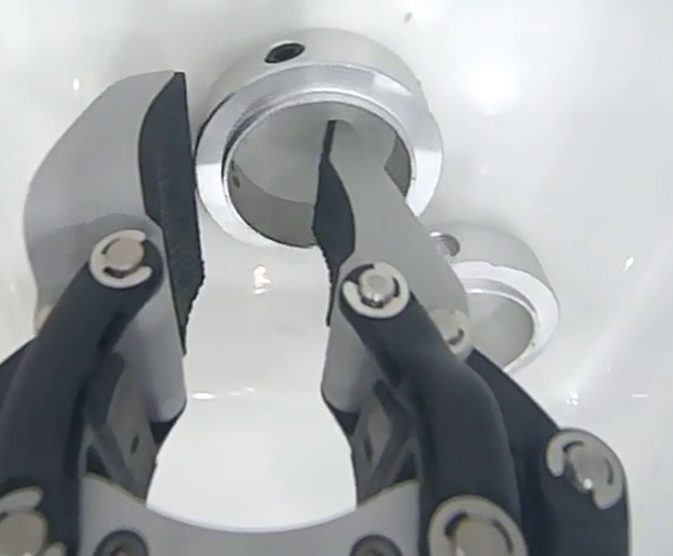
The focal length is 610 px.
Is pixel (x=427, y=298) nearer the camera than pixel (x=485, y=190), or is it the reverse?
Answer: Closer: pixel (x=427, y=298)
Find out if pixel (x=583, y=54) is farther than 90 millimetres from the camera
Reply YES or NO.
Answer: YES
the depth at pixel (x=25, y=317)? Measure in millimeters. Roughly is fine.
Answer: It's 164 millimetres away.
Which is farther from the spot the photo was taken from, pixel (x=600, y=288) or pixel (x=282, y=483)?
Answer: Pixel (x=282, y=483) sits farther back.
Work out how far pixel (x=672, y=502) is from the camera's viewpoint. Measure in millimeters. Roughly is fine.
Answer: Its depth is about 269 millimetres.
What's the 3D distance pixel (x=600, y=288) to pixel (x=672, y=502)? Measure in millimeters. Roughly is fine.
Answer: Looks like 138 millimetres.
